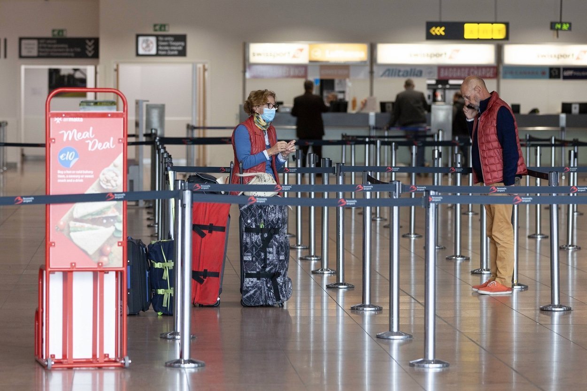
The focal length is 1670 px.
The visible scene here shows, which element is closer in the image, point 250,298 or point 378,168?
point 250,298

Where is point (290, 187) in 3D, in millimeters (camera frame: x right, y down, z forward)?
(-15, -49, 9753)

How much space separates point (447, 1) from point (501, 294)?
2647cm

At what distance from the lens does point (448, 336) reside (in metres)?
9.25

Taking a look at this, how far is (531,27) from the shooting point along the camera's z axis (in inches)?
1499

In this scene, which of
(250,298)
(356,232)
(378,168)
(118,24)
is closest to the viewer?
(250,298)

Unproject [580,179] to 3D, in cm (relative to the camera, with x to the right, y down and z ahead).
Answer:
(536, -30, 3116)

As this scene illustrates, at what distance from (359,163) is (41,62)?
36.3 feet

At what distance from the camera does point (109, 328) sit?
26.1 ft

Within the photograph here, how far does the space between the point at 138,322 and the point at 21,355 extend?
4.96ft

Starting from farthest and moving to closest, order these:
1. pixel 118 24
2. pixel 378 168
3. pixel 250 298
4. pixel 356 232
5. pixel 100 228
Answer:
1. pixel 118 24
2. pixel 356 232
3. pixel 378 168
4. pixel 250 298
5. pixel 100 228

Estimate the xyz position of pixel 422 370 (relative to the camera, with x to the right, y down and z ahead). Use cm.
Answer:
(61, 83, 794)

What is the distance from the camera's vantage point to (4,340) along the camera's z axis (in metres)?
8.87

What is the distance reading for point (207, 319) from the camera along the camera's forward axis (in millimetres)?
9980

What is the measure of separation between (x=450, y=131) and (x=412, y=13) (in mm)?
7290

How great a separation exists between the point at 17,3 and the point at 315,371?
35.0m

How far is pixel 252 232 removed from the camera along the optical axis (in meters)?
10.7

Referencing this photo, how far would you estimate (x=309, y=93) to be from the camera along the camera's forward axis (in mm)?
29829

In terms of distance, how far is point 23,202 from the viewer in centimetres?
778

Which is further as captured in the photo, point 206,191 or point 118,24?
point 118,24

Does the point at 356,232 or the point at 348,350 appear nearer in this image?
the point at 348,350

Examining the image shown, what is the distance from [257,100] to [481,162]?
1.91m

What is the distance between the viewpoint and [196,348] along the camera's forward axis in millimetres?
8640
